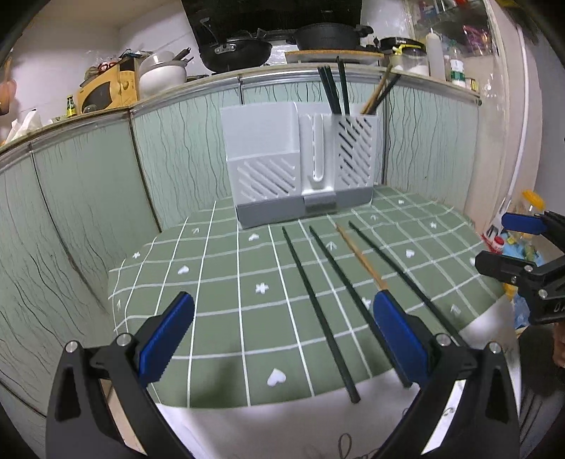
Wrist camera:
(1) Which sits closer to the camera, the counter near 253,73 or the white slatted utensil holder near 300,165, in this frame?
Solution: the white slatted utensil holder
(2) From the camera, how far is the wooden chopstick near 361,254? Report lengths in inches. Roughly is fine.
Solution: 10 inches
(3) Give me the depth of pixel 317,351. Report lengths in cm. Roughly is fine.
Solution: 16 centimeters
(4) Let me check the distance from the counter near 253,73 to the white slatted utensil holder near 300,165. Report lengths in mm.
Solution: 472 millimeters
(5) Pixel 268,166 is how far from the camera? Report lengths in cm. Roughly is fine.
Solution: 30 centimeters
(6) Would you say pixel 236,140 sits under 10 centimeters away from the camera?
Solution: no
